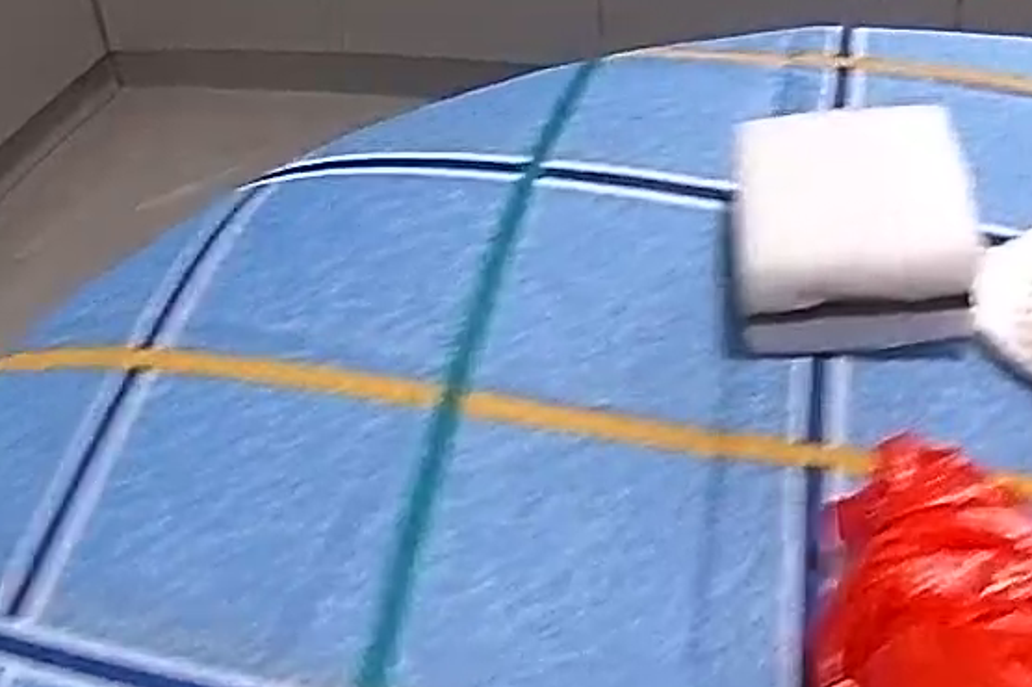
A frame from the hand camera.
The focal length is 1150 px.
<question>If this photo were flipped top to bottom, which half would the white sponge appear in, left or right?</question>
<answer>Right.</answer>
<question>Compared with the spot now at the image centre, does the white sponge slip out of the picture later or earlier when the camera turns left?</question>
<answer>Earlier.</answer>
